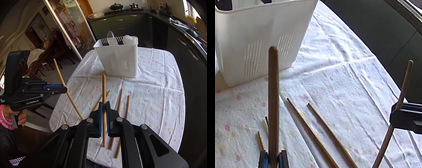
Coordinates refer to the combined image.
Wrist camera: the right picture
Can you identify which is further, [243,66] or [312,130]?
[312,130]

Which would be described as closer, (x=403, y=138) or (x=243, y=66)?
(x=243, y=66)

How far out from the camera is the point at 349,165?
0.984ft

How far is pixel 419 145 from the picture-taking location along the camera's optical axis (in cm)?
38.1

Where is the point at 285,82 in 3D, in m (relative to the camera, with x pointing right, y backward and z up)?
(-0.059, -0.345, 0.003)

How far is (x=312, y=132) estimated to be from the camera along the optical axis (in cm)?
30.5

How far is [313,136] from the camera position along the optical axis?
30.3 cm

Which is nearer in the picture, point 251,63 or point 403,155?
point 251,63

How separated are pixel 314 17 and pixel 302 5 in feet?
0.88

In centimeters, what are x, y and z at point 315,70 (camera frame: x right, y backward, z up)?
(-0.5, -38.9, 2.8)

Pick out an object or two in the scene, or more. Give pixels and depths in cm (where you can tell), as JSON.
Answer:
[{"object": "white utensil caddy", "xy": [261, 45], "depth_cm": 26.5}, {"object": "wooden chopstick", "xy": [273, 105]}]

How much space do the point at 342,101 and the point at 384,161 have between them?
0.14 metres

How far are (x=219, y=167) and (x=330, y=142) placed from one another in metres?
0.18

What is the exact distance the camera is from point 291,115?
0.31 m

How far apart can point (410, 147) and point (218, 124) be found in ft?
1.25

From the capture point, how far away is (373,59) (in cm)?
47.9

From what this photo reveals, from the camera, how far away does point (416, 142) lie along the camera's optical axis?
38.2 centimetres

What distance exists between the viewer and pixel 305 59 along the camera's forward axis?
39.3 cm
